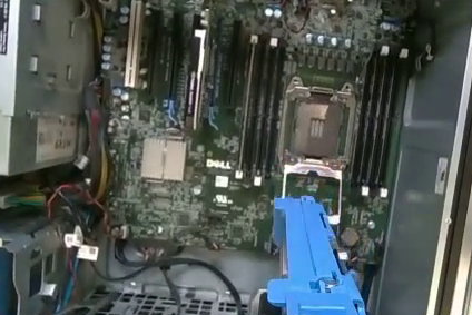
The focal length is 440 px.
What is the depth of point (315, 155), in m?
0.48
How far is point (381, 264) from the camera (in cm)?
51.1
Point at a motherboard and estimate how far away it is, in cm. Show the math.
Pixel: (258, 91)
Edges: (110, 99), (399, 118)
Size in the image = √((399 - 110)² + (118 - 99)²) = 290 px
Physical size ≈ 31.0 cm
Distance = focal length × physical size / size in the image = 440 × 31.0 / 290 = 47.0 cm
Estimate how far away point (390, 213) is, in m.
0.50
